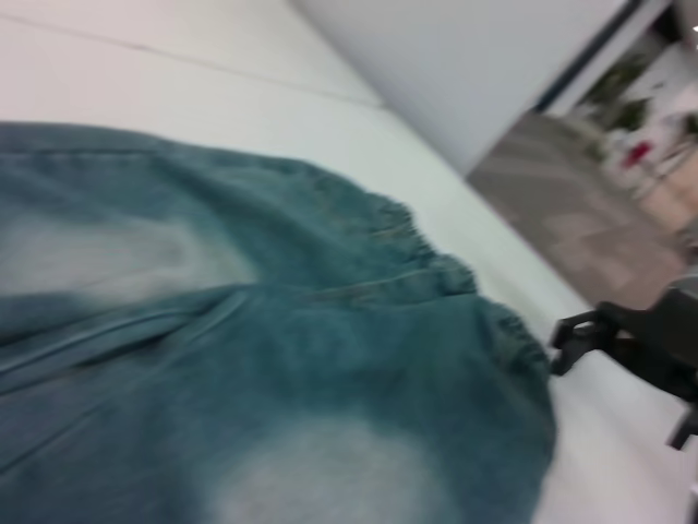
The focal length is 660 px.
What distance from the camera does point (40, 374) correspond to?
25.8 cm

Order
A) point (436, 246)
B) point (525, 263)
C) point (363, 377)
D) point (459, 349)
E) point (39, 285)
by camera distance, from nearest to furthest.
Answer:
point (39, 285) < point (363, 377) < point (459, 349) < point (436, 246) < point (525, 263)

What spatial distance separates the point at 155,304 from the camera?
31.8cm

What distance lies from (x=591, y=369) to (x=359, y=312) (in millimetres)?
379

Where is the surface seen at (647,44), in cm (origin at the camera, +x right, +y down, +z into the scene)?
(252.7, -183.4, 555.5)

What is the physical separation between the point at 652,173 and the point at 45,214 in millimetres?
6220

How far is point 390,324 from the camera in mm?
447

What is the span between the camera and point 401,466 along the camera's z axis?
374 millimetres

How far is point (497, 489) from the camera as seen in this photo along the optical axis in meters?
0.414

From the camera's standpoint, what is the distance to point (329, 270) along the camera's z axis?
47.5 centimetres

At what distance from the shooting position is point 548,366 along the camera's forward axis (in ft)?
1.844

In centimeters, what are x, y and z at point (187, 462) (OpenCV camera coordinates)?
(-6.6, 8.4, 28.4)

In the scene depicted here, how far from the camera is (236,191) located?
461mm

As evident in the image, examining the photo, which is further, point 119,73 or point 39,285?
point 119,73

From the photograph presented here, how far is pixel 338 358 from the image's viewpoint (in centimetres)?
39.2

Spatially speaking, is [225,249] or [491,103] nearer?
[225,249]

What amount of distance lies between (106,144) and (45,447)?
223 millimetres

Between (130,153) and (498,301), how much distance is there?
41.0 cm

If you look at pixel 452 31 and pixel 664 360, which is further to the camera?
pixel 452 31

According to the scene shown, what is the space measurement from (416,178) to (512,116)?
230 millimetres

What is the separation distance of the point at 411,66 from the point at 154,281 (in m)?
0.754

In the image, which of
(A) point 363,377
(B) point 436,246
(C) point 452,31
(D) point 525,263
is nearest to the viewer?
(A) point 363,377

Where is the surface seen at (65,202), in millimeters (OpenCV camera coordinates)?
(-148, -34, 360)
